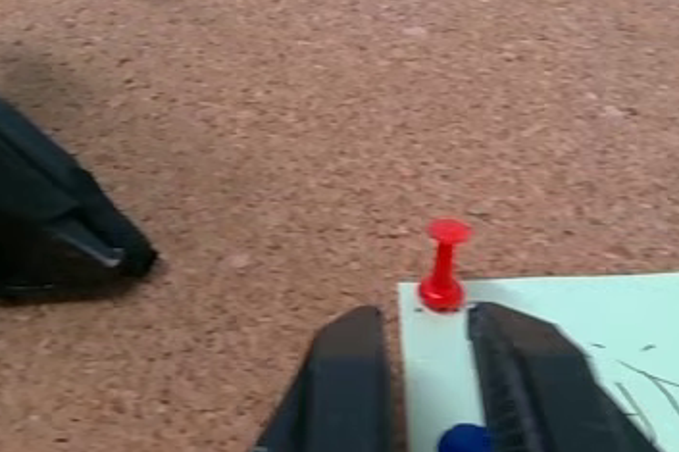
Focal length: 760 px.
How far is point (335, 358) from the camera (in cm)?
8.2
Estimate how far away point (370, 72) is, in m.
0.17
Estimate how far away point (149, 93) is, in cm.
16.8
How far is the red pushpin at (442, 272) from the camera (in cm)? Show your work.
Physical size ≈ 1.4 cm
Endpoints: (439, 312), (447, 220)
Size in the image = √((447 − 439)² + (312 − 220)²) = 92 px
Distance = focal length × physical size ÷ size in the image = 760 × 1.4 ÷ 92 = 11.6 cm
